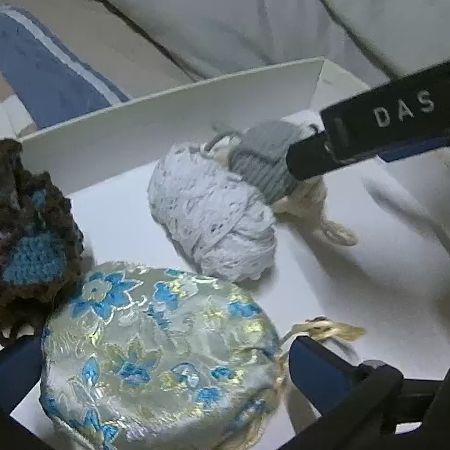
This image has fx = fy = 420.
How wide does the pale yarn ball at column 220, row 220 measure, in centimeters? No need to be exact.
5 centimeters
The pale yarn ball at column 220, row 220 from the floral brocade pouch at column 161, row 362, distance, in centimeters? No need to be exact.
7 centimeters
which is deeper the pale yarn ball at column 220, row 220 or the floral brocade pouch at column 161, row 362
the pale yarn ball
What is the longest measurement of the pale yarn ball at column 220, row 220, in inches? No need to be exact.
3 inches
